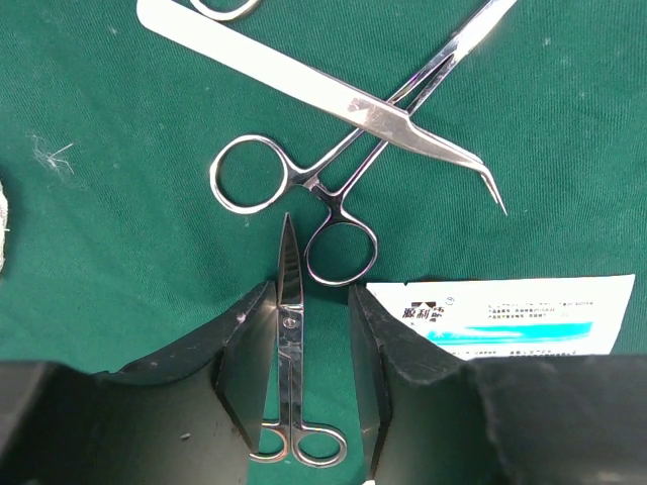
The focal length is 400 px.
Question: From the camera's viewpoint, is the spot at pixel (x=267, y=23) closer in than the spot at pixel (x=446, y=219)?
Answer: yes

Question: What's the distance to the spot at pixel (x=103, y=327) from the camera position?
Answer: 0.168 meters

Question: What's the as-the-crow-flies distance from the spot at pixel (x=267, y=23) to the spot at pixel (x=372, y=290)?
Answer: 0.094 meters

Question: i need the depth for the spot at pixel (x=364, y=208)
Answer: 0.135 meters

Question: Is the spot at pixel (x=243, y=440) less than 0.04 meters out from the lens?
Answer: no

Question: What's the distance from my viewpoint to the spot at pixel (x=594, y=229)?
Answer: 0.131 meters

